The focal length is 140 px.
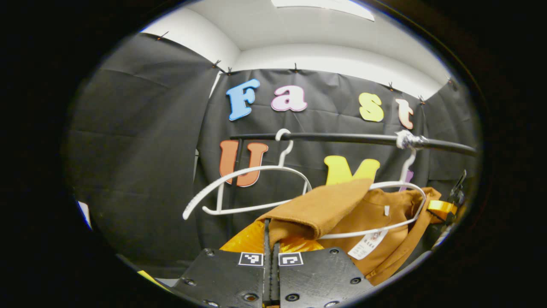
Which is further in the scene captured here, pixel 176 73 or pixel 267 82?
pixel 267 82

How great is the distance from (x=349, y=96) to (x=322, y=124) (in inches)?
11.75

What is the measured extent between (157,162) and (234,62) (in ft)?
5.471

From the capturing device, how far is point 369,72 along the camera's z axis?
0.682 metres

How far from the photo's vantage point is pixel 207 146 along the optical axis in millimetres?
793

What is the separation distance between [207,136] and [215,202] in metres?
0.477

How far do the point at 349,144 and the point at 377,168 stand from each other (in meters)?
0.223

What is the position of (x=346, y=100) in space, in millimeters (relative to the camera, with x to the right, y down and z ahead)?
(445, -389, 670)

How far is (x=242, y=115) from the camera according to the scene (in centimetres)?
78.9

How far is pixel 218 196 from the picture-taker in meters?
0.180

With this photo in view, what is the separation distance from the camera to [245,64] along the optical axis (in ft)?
4.217

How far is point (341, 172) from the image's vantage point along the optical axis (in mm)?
643

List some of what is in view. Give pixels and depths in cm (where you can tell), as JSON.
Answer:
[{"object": "empty white hanger", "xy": [262, 169]}, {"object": "brown garment", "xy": [376, 214]}, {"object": "black rail", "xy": [350, 137], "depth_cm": 19.1}, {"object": "paper tag", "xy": [367, 245]}]

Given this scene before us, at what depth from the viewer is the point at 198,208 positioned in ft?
2.478

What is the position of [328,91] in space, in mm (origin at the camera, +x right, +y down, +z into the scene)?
(346, -463, 705)

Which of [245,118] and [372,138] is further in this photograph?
[245,118]

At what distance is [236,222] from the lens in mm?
709

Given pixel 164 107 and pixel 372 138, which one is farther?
pixel 164 107
